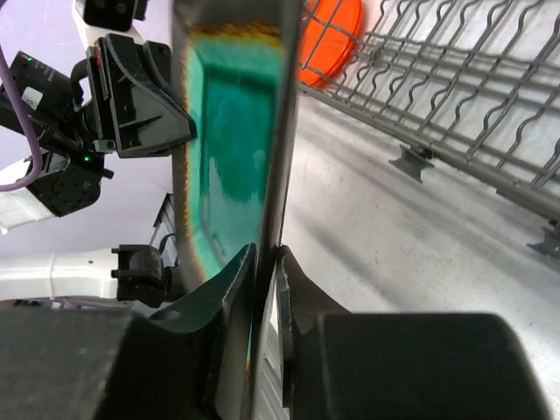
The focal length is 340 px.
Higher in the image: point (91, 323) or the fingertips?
The fingertips.

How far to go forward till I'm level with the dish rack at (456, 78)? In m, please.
Approx. 0.219m.

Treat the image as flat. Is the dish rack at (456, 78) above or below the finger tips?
Above.

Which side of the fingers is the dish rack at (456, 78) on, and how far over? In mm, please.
Right: 169mm.

